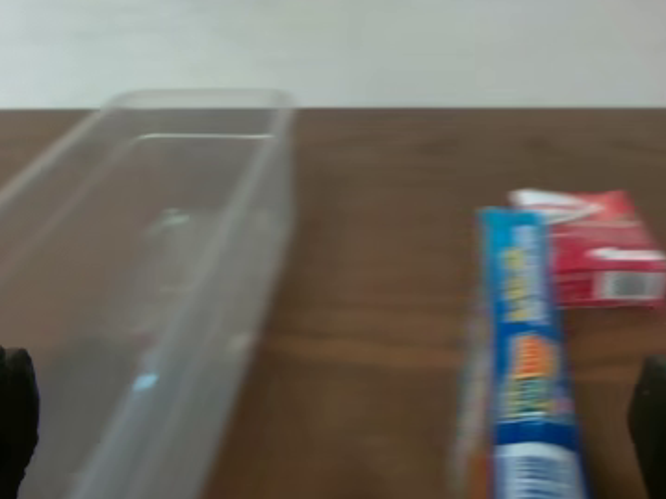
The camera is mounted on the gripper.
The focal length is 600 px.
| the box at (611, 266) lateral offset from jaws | right by 6 in |
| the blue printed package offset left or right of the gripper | right by 2 in |
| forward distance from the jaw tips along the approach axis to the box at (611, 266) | 8 in |
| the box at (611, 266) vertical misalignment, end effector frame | down by 4 in |
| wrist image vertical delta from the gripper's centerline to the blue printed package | down by 2 in |
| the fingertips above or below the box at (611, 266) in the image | below |
